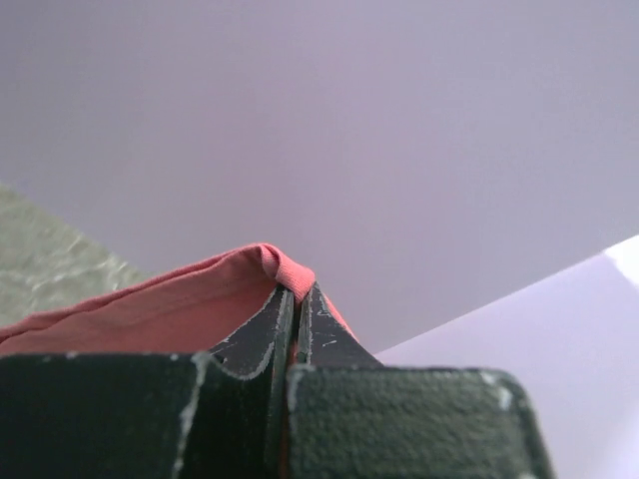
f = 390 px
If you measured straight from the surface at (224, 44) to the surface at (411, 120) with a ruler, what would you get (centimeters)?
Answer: About 32.1 cm, straight-line.
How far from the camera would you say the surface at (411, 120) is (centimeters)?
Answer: 66.0 cm from the camera.
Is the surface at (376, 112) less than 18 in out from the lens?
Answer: No
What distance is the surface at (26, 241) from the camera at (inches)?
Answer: Roughly 26.4 in from the viewpoint.
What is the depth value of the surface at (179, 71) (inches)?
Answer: Roughly 23.0 in.
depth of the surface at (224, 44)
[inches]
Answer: The surface at (224, 44) sits about 22.2 in away.
